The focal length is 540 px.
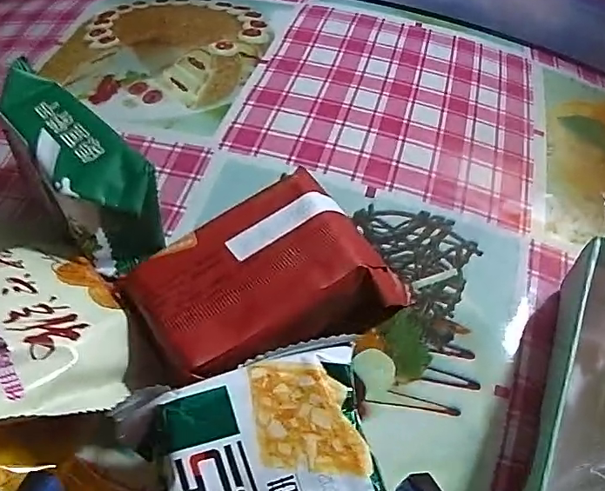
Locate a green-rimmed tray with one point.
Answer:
(559, 365)

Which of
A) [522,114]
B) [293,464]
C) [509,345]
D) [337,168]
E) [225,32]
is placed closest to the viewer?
[293,464]

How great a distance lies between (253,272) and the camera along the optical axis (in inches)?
5.79

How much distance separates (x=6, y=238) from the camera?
160mm

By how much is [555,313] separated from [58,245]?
0.565 feet

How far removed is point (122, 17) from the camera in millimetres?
273

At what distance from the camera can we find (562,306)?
15.9cm

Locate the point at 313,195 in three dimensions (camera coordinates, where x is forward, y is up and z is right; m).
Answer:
(0.163, 0.015, 0.004)

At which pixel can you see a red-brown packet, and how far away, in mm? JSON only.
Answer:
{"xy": [258, 278], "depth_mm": 146}

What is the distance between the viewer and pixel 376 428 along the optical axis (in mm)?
147

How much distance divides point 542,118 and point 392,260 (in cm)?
11.6

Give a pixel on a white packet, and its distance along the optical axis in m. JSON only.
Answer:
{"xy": [23, 339], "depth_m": 0.117}

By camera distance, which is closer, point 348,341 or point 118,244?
point 348,341

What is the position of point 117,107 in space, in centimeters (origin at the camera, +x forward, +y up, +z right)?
(22.5, 6.4, -8.0)

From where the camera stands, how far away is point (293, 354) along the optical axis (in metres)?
0.128

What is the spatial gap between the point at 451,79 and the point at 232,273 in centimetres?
15.6

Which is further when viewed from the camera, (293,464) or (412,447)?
(412,447)

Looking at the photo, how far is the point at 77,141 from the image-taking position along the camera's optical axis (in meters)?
0.157

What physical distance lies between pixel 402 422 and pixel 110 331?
87 millimetres

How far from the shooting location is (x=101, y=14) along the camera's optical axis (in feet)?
0.906
